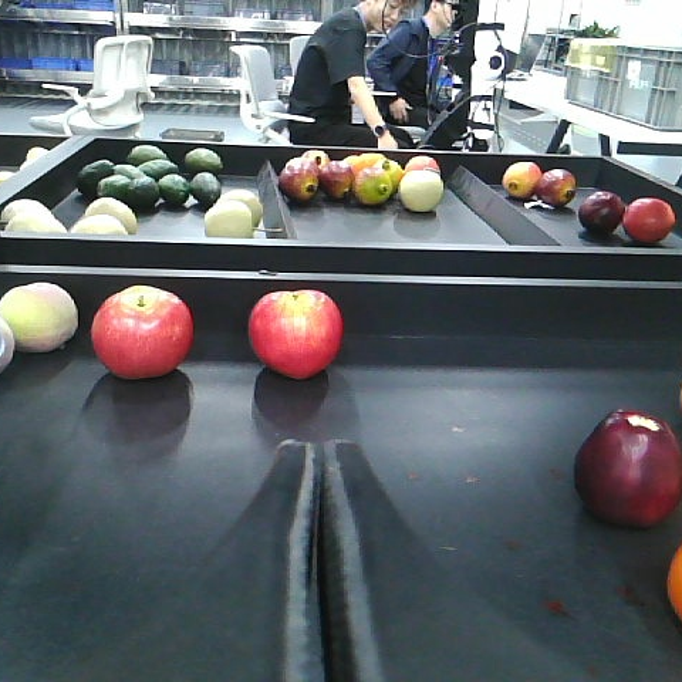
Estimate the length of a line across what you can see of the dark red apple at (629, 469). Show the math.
True span ≈ 8.3 cm
Edges: (623, 525), (637, 412)
Span in pixels = √((637 - 623)² + (525 - 412)²) = 114 px
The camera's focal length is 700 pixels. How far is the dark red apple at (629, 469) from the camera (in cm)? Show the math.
Depth = focal length · true span / span in pixels = 700 · 8.3 / 114 = 51.0 cm
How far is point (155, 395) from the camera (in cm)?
69.7
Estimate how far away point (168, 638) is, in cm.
6.4
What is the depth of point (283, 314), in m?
0.712
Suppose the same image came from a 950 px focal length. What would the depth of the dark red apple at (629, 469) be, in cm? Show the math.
Depth = focal length · true span / span in pixels = 950 · 8.3 / 114 = 69.2 cm
